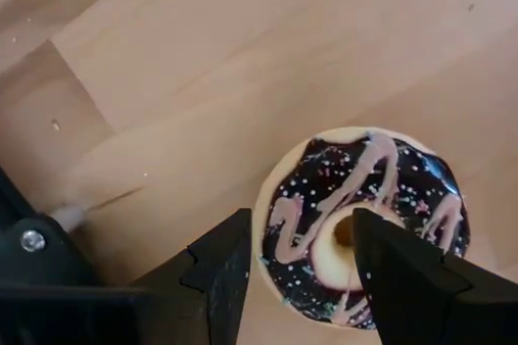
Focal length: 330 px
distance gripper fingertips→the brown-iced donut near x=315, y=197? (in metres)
0.013
